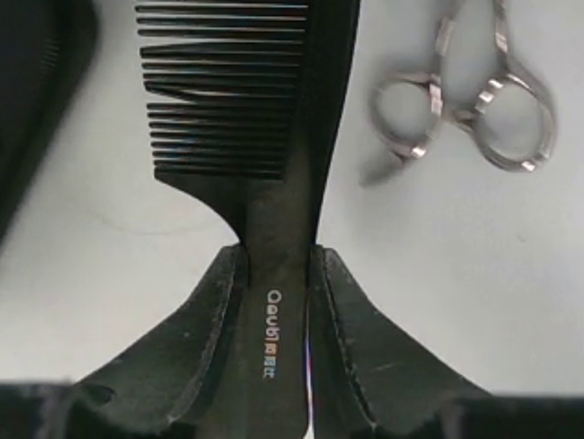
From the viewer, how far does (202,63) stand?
0.118 metres

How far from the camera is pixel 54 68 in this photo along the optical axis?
0.237m

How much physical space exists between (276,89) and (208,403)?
0.201 feet

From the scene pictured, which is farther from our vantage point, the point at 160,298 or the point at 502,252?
the point at 160,298

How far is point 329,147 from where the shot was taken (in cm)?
13.0

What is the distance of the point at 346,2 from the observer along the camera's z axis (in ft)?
0.368

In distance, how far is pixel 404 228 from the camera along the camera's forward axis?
24.5cm

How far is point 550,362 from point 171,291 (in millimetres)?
150

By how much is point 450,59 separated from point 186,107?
11.3 cm

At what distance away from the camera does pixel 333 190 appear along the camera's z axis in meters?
0.249

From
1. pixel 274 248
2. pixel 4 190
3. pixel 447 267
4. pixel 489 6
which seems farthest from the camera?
pixel 4 190

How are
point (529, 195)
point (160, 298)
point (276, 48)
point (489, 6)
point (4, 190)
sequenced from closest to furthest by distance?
point (276, 48), point (489, 6), point (529, 195), point (4, 190), point (160, 298)

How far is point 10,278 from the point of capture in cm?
34.2

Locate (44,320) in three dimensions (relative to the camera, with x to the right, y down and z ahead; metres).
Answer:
(-0.118, 0.048, 0.345)

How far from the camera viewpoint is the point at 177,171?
13.2 cm

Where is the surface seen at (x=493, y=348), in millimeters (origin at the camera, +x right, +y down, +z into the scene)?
(71, 45, 255)

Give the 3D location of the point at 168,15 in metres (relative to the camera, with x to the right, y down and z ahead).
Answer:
(-0.020, -0.033, 0.114)

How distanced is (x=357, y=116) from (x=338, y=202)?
0.034 m

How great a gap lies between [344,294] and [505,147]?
0.121m

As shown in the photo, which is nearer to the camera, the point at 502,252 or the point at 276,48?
the point at 276,48

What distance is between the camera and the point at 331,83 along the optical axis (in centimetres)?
12.1

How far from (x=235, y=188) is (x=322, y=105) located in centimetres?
2.3

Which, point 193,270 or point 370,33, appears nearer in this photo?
point 370,33
